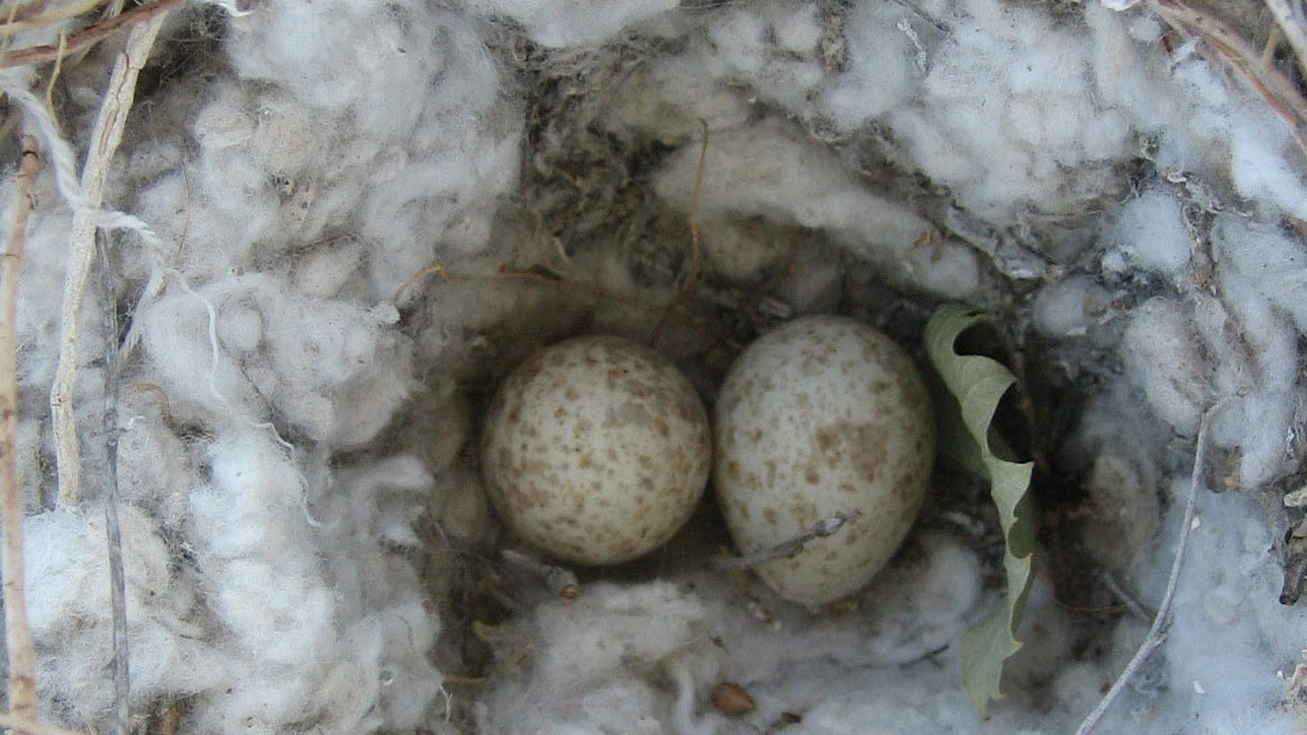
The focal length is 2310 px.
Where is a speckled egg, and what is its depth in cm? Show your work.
Pixel: (823, 455)
Endpoints: (814, 605), (829, 317)
Apparent span = √((829 − 814)² + (605 − 317)²) = 288 px
Physical span ≈ 2.0 cm
Depth = focal length × physical span ÷ apparent span = 2310 × 2.0 ÷ 288 = 16.0 cm
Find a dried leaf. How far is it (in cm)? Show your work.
Pixel: (998, 475)
Endpoints: (961, 304), (983, 711)
Apparent span = √((983 − 961)² + (711 − 304)²) = 408 px
Physical span ≈ 2.7 cm
Depth = focal length × physical span ÷ apparent span = 2310 × 2.7 ÷ 408 = 15.3 cm
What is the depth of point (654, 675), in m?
0.166
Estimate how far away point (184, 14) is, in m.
0.136
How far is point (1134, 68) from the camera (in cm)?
13.8
